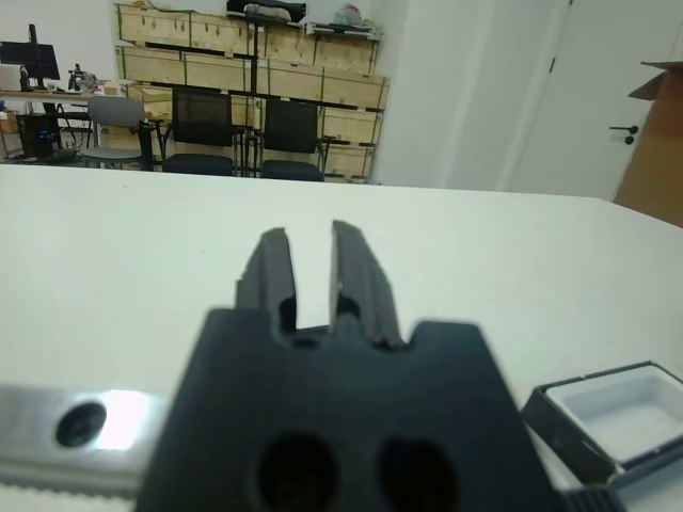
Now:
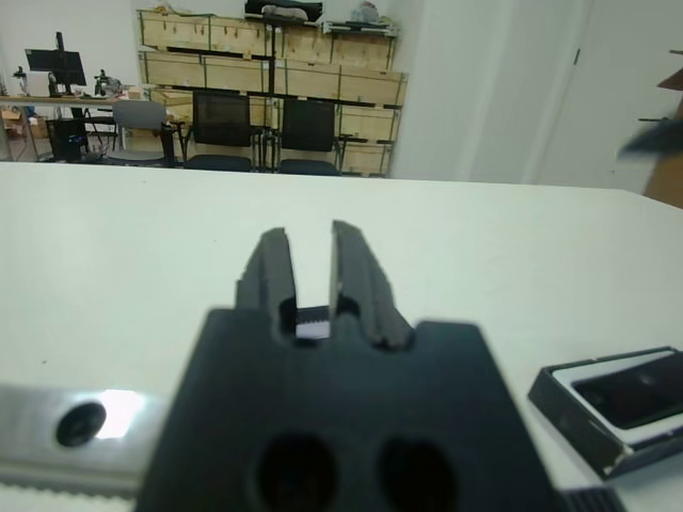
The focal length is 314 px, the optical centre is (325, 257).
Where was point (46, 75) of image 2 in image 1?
[18, 68]
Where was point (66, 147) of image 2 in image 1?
[37, 144]
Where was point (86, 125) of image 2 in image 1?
[59, 120]
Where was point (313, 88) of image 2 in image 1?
[295, 88]
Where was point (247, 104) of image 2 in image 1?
[228, 102]
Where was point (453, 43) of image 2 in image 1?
[433, 49]
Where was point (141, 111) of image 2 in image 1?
[118, 108]
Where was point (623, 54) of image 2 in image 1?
[596, 65]
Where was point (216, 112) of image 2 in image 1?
[196, 110]
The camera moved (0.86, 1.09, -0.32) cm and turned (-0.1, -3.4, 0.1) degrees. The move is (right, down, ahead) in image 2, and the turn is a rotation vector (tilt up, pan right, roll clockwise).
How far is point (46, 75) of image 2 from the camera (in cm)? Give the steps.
Match in image 1: (18, 68)
Lens distortion: too large to triangulate
Depth by eye ≈ 292.2 cm
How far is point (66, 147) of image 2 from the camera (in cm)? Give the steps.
Match in image 1: (37, 144)
Lens distortion: small
With the camera's turn undone = (37, 144) rotated by (0.1, 3.4, -0.1) degrees = (69, 150)
Shift in x = 69 − 66 = 3 px, too small to triangulate
Depth by eye ≈ 316.0 cm
